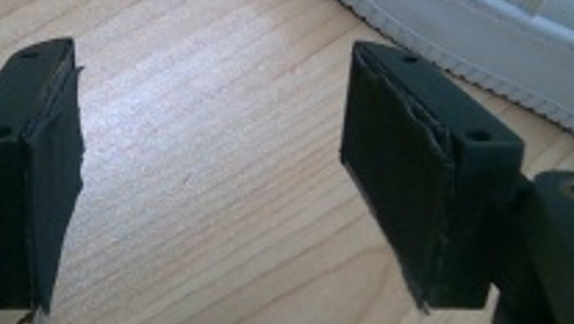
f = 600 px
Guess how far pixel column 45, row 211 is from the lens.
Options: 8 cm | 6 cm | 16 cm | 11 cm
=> 8 cm
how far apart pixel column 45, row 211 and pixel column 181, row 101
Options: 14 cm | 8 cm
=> 8 cm
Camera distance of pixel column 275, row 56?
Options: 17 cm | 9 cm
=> 17 cm
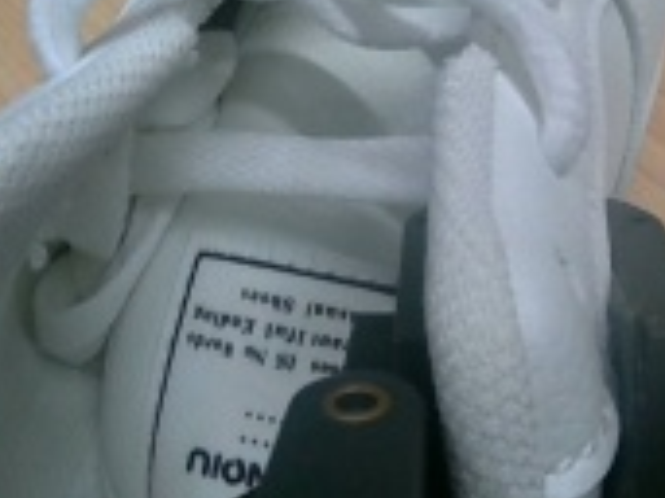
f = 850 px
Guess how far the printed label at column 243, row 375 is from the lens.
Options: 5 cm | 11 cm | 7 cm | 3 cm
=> 11 cm
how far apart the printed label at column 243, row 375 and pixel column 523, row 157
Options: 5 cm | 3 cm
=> 5 cm
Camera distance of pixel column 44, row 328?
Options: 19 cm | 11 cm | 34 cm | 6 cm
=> 11 cm
